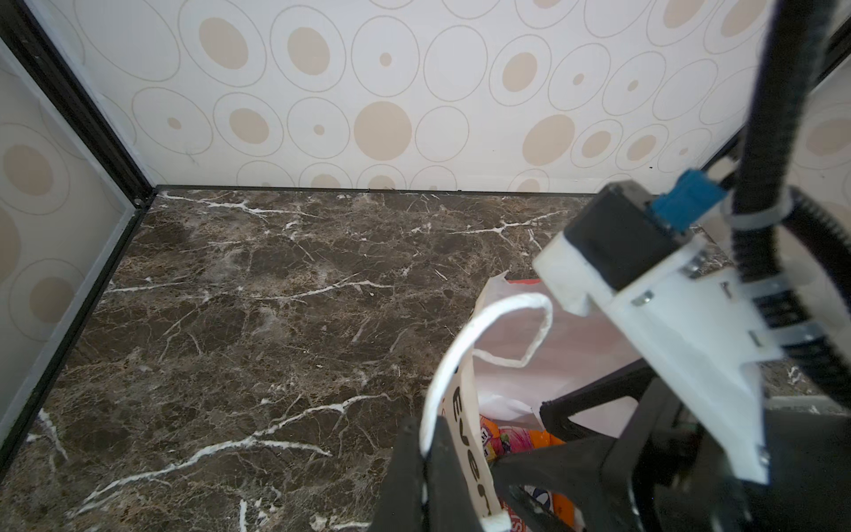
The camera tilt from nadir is 38 degrees.
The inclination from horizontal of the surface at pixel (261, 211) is 0 degrees.
